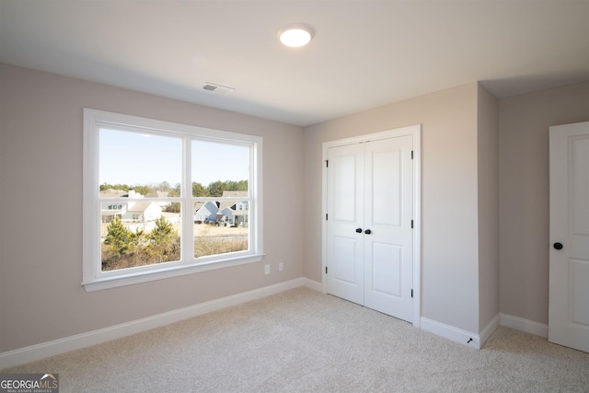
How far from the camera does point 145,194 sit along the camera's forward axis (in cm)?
322

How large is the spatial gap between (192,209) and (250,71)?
1.80 meters

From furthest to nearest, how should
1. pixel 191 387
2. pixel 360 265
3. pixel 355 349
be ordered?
pixel 360 265 → pixel 355 349 → pixel 191 387

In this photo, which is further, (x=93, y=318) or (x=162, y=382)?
(x=93, y=318)

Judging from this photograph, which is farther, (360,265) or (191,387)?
(360,265)

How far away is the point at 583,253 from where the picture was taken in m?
2.65

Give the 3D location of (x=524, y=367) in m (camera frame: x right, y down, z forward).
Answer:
(1.90, 1.42, 2.38)

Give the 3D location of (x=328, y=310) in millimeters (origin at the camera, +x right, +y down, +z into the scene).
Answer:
(419, 1425, 3596)

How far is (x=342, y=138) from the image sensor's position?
398cm

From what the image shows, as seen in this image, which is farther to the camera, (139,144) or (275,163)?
(275,163)

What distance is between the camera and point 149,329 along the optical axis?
3068 millimetres

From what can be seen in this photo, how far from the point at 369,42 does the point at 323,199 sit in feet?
8.13

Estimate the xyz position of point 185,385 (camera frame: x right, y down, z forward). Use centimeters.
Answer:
(-83, 143, 219)

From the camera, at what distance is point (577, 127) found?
265 cm

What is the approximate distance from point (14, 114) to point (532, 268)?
16.7ft

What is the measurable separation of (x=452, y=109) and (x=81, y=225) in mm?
3789

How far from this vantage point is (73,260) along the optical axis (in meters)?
2.68

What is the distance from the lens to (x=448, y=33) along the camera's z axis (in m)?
1.95

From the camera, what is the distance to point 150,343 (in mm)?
2785

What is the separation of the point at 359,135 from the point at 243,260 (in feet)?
7.41

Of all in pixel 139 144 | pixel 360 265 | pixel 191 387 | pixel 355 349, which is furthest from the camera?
pixel 360 265

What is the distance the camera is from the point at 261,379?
88.8 inches

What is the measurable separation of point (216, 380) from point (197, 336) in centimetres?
79
